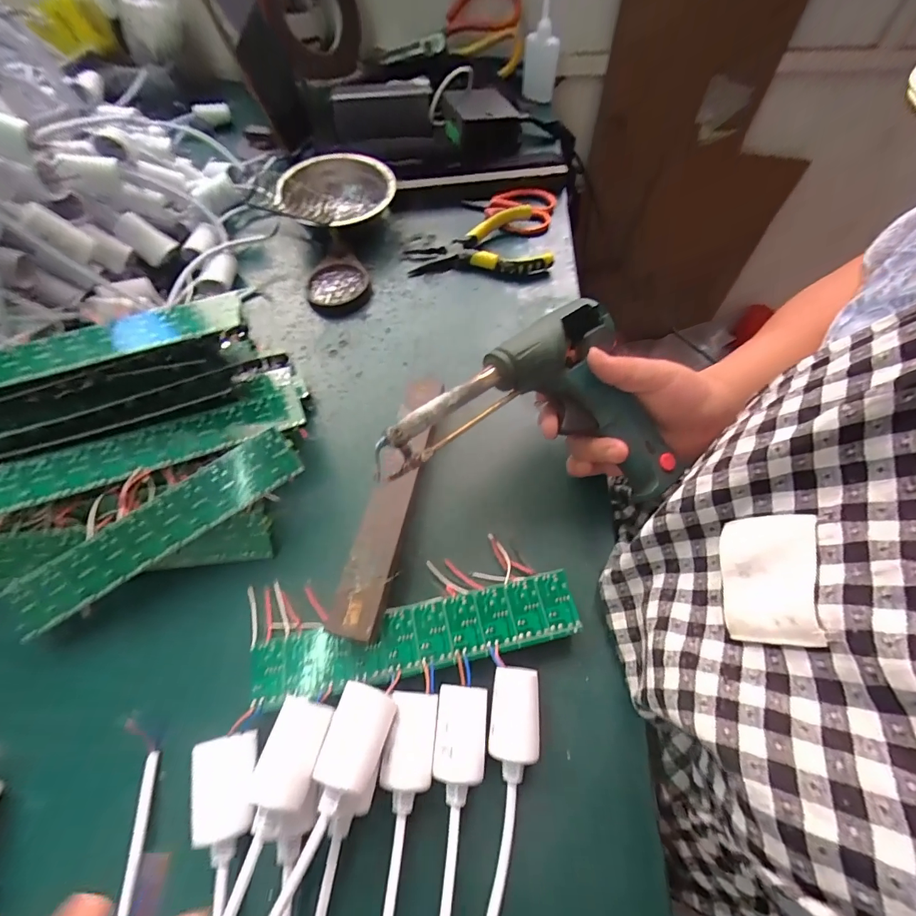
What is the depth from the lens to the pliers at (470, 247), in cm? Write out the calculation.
Opposite edges: (404, 254), (549, 225)
Actual size parallel to the image plane ≈ 16.1 cm
Size in pixels = √((549 − 404)² + (254 − 225)²) = 148 px
Focal length ≈ 420 px
Distance = focal length × actual size ÷ size in pixels = 420 × 16.1 ÷ 148 = 45.7 cm
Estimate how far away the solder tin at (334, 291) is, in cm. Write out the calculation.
Opposite edges: (305, 288), (372, 288)
Actual size parallel to the image plane ≈ 6.9 cm
Size in pixels = 372 − 305 = 67 px
Distance = focal length × actual size ÷ size in pixels = 420 × 6.9 ÷ 67 = 43.3 cm
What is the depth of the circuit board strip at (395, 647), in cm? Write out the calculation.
Opposite edges: (251, 678), (575, 603)
Actual size parallel to the image plane ≈ 21.1 cm
Size in pixels = √((575 − 251)² + (678 − 603)²) = 333 px
Distance = focal length × actual size ÷ size in pixels = 420 × 21.1 ÷ 333 = 26.6 cm
